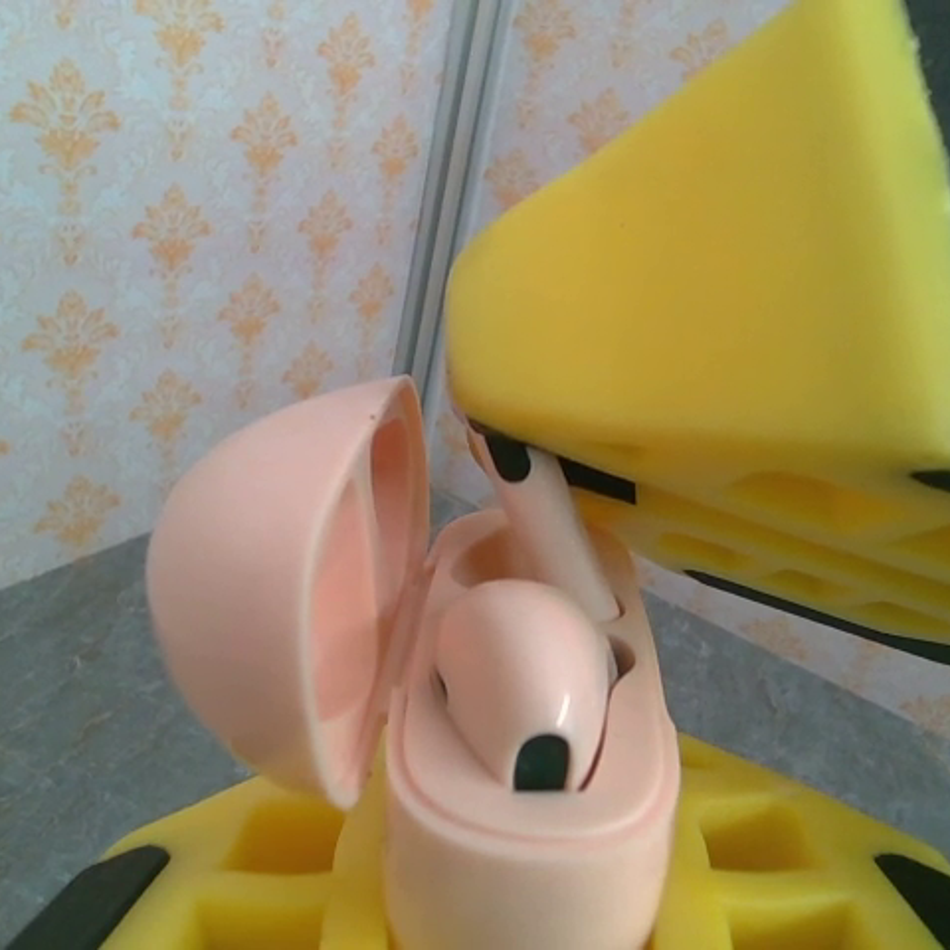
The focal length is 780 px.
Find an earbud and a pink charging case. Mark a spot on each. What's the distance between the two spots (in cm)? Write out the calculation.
Earbud: pixel (523, 671), depth ≈ 5.3 cm
Pink charging case: pixel (299, 594), depth ≈ 5.4 cm
Offset across the image ≈ 1.6 cm
Depth offset = 5.4 − 5.3 = 0.1 cm
Straight-line distance = √(offset across the image² + depth offset²) = √(1.6² + 0.1²) = 1.6 cm
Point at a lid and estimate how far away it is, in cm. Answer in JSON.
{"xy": [289, 543], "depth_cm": 5.5}
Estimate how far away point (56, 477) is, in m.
0.499
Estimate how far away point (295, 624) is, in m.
0.054
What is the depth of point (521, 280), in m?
0.062
